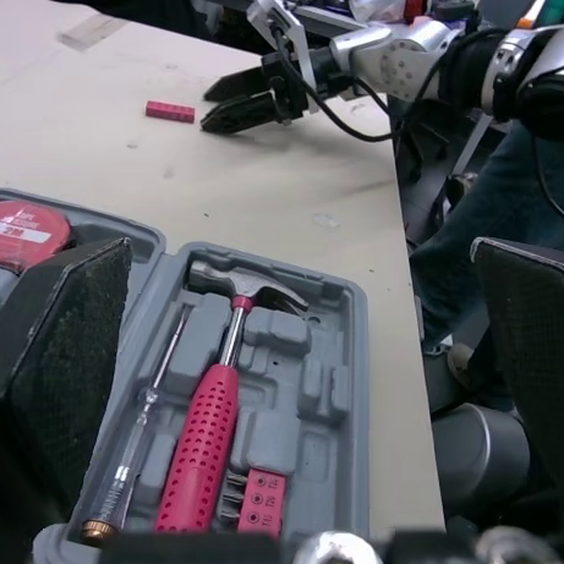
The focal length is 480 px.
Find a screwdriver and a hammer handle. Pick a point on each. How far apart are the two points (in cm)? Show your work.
Screwdriver: at (108, 520), depth ≈ 17.6 cm
Hammer handle: at (195, 480), depth ≈ 19.0 cm
Gap across the image ≈ 3.2 cm
Depth gap = 19.0 - 17.6 = 1.4 cm
Total distance = √(gap across the image² + depth gap²) = √(3.2² + 1.4²) = 3.5 cm
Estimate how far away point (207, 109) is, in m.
0.49
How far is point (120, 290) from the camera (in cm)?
9.6
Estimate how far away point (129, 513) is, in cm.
18.6
